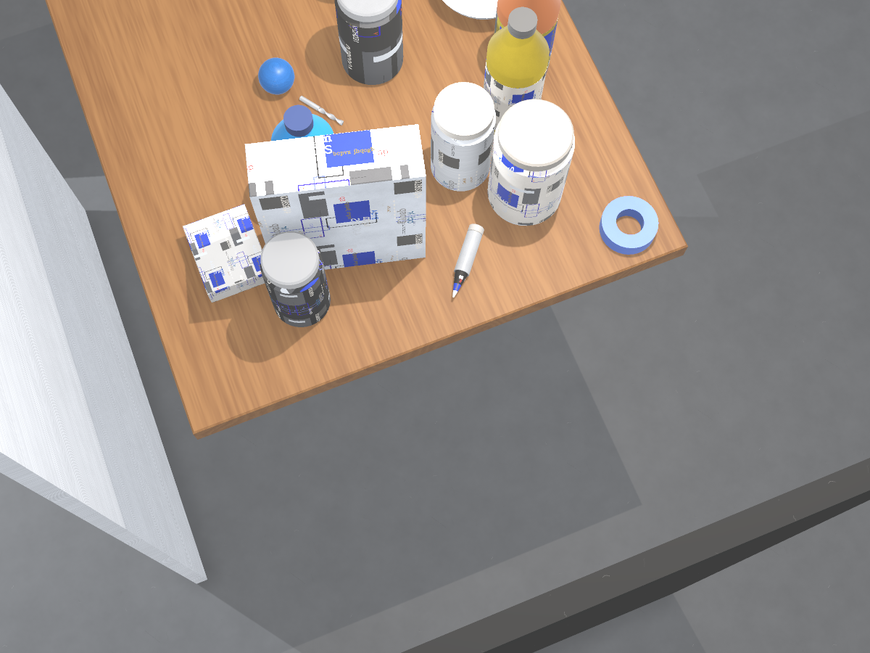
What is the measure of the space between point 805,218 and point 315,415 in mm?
1032

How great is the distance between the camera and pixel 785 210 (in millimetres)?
2237

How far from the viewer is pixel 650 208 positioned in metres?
1.294

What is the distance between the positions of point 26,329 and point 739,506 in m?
1.303

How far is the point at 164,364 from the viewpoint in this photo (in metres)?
2.121

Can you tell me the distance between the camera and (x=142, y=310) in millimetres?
2155

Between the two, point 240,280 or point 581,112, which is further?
point 581,112

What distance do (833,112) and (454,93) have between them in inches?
54.02

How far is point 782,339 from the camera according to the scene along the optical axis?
84.63 inches

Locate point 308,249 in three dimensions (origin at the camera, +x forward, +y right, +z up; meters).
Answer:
(1.151, -0.129, 0.079)

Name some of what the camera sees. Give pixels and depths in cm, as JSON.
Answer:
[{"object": "bottle", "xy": [516, 62], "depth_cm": 119.8}, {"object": "marker", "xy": [467, 255], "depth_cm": 127.4}]

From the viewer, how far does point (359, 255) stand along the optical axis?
1.259 metres

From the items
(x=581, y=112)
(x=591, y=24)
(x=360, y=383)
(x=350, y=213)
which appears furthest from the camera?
(x=591, y=24)

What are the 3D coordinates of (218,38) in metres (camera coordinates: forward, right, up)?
(1.382, -0.265, 0.351)

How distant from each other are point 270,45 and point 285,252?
0.356 metres

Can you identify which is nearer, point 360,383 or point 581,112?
point 581,112

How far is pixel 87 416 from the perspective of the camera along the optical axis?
1472 millimetres

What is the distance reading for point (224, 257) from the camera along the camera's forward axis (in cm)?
126.0
